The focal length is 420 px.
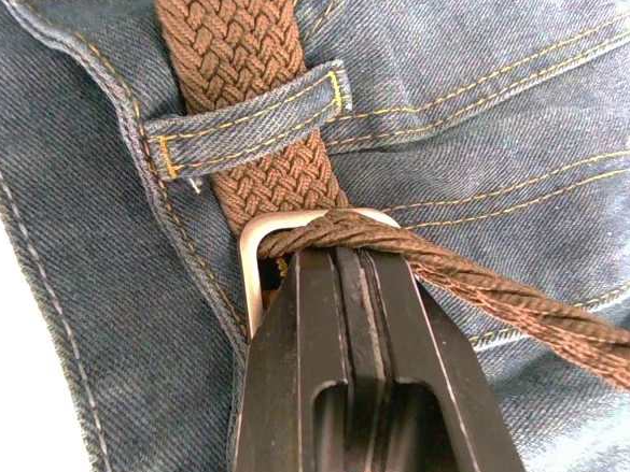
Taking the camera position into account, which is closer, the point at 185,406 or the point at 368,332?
the point at 368,332

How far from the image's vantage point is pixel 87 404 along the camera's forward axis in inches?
3.51

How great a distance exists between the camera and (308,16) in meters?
0.104

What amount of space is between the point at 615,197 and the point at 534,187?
0.029 m

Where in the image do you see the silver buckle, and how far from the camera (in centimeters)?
(256, 240), 9.1 centimeters

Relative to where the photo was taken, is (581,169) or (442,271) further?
(581,169)

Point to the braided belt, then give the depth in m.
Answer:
(235, 36), 0.090 m

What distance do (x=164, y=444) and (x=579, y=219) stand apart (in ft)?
0.419

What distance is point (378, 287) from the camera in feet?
0.232

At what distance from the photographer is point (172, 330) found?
94 millimetres

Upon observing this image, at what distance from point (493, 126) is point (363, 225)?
0.233 feet

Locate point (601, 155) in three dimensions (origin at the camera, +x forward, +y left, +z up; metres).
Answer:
(0.138, -0.091, 0.026)

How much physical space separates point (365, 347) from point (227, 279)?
44 mm

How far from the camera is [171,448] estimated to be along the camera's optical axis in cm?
8.9

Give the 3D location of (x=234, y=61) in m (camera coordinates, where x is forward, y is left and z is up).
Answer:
(0.091, 0.017, 0.037)

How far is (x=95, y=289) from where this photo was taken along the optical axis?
3.66 inches

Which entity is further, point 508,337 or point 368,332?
point 508,337

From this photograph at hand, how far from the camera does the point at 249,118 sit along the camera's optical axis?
9.2 cm

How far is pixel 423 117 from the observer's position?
126 mm
